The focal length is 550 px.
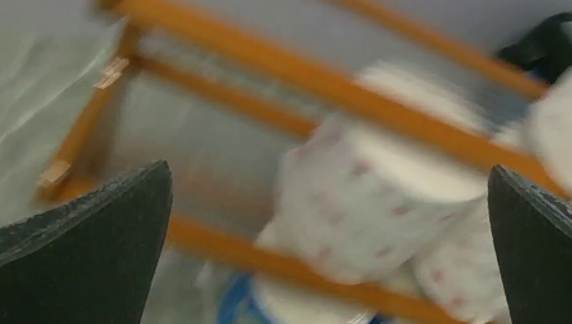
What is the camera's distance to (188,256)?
1.770ft

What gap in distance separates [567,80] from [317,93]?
163 millimetres

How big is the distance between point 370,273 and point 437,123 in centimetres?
13.0

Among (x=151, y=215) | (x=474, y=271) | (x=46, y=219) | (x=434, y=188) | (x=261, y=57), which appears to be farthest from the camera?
(x=474, y=271)

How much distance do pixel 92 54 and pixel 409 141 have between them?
1.405ft

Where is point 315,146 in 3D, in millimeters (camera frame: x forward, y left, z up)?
(365, -21, 10)

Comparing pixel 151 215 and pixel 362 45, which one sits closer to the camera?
pixel 151 215

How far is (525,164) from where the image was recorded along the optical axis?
32.6 centimetres

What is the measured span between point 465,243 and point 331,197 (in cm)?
10.6

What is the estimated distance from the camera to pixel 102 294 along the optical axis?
0.380 ft

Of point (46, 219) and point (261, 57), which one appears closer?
point (46, 219)

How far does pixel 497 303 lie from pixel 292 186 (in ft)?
0.56

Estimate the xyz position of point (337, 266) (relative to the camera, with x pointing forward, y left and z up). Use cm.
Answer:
(38.5, -3.7, -7.1)

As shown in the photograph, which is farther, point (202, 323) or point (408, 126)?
point (202, 323)

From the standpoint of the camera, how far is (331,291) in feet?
1.28

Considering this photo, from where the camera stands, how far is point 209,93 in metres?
0.45

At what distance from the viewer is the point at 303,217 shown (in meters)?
0.38

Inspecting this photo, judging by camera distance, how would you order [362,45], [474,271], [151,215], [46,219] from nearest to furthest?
[46,219], [151,215], [474,271], [362,45]

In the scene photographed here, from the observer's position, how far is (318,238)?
0.38 m

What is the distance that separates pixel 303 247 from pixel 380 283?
7.1 cm

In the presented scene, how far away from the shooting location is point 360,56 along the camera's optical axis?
0.75m

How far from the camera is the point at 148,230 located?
138 mm

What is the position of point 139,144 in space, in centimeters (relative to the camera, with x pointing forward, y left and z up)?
(58.5, 14.9, 1.9)
